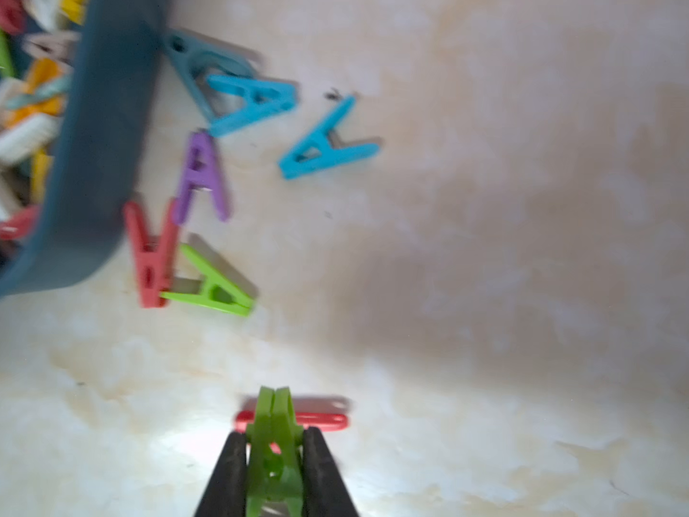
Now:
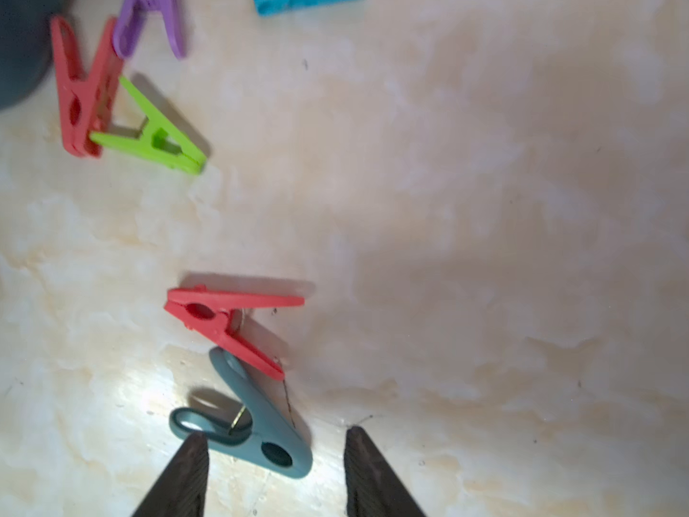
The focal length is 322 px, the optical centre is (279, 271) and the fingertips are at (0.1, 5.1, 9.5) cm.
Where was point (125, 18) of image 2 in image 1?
[182, 200]
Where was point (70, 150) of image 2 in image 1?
[145, 305]
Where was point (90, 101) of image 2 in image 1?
[159, 266]
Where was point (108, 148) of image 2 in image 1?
[175, 299]
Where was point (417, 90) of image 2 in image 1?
[426, 228]
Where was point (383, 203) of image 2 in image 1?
[408, 328]
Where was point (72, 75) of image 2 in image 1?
[143, 247]
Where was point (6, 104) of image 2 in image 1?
[92, 271]
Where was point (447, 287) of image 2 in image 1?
[475, 400]
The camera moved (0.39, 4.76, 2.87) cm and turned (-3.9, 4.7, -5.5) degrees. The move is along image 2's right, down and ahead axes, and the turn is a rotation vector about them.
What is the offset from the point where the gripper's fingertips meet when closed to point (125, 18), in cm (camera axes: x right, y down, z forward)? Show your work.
Match in image 1: (182, 200)
Lens distortion: small
Without the rotation = (182, 200) rotated by (3.9, -4.7, 5.5) degrees = (159, 163)
Parallax in y = 163 - 18 = 145 px
Pixels from centre = 163 - 271 = -108 px
Depth = (focal length * move down - pixels from centre * move ahead) / parallax = (322 * 4.76 - (-108) * 2.87) / 145 = (1532.72 - (-309.96)) / 145 = 1842.68 / 145 = 12.7 cm
Right of the camera: about -6.1 cm
Down from the camera: about -9.3 cm
From the fingertips = (right, down, depth) - fingertips = (-6.1, -9.3, 12.7) - (0.1, 5.1, 9.5) = (-6.2, -14.4, 3.2) cm
Between the fingers? no
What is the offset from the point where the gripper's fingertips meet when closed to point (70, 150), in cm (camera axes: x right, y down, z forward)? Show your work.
Match in image 1: (145, 305)
Lens distortion: small, but non-square pixels can throw off triangulation
Estimated depth: about 13.8 cm
Right of the camera: about -8.9 cm
Down from the camera: about -4.8 cm
From the fingertips = (right, down, depth) - fingertips = (-8.9, -4.8, 13.8) - (0.1, 5.1, 9.5) = (-9.0, -9.9, 4.3) cm
Between the fingers? no
